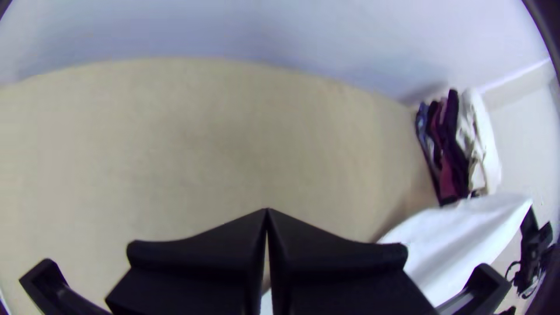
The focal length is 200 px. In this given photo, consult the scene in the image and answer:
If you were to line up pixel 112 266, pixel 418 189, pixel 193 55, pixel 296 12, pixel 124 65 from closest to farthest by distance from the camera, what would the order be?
1. pixel 112 266
2. pixel 124 65
3. pixel 296 12
4. pixel 193 55
5. pixel 418 189

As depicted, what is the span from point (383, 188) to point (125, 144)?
14.80 inches

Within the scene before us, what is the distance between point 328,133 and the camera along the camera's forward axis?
274mm

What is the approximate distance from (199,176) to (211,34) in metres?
0.200

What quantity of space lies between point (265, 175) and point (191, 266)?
179 millimetres

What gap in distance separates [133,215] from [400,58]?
0.535 metres

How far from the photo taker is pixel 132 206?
0.154 m

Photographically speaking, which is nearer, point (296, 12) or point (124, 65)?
point (124, 65)

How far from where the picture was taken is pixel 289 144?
24.1 cm

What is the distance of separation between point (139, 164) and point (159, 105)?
0.215 ft

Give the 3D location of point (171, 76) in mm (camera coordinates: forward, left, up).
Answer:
(199, 109, 98)

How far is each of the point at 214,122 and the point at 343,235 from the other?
21.7 cm

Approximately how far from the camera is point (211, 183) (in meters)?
0.192

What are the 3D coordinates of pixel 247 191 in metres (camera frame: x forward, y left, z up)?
(0.205, 0.019, -0.031)

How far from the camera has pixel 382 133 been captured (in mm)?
341

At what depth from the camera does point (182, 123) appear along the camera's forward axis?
0.635 feet

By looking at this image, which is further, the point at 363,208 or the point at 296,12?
the point at 363,208

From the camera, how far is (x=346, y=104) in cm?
31.1

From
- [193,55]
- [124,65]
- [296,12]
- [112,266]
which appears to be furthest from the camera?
[193,55]

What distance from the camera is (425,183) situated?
39.8 centimetres

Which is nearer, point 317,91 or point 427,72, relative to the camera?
point 317,91

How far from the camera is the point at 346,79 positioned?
1.304 feet

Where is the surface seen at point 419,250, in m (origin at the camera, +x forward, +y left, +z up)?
(0.293, -0.314, -0.183)
